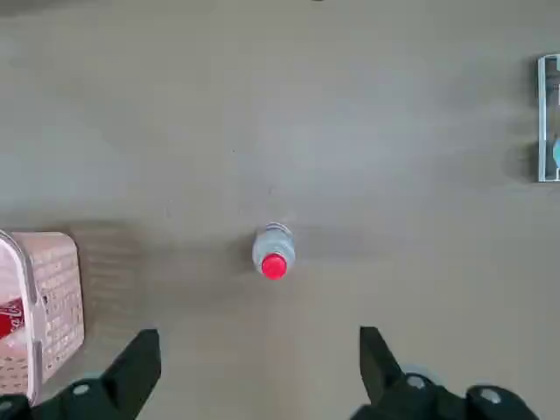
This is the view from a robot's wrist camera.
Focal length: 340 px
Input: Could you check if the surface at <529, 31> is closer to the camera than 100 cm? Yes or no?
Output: yes
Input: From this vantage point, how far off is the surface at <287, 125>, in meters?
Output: 0.623 m
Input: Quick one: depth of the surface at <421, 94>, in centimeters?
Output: 61.7 cm
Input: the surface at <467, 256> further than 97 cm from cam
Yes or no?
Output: no
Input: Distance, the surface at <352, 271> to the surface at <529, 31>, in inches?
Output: 21.2 in
